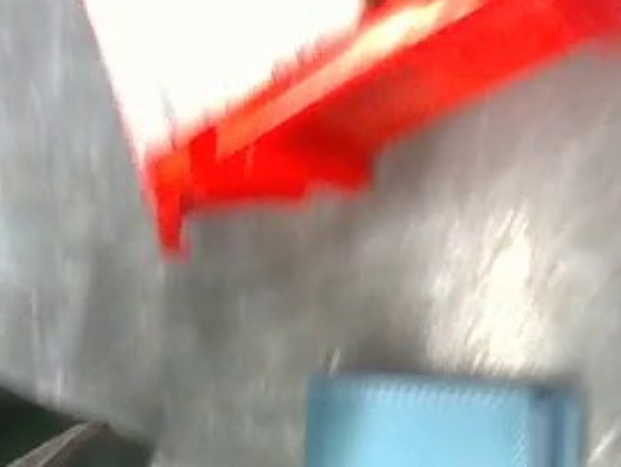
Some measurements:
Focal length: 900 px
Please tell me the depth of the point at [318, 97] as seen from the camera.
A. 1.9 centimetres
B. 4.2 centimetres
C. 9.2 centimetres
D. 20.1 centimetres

D

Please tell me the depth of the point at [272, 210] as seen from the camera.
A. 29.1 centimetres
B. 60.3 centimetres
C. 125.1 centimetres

A

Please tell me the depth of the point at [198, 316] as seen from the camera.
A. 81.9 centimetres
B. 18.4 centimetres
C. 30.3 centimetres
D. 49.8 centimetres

C

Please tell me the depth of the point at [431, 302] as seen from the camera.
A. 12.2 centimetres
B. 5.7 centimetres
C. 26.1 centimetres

C

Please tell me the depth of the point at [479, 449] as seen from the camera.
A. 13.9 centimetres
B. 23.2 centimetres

B

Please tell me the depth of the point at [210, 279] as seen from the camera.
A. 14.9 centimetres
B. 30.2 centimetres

B

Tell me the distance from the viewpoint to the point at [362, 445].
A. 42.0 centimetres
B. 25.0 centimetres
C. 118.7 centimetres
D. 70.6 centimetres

B

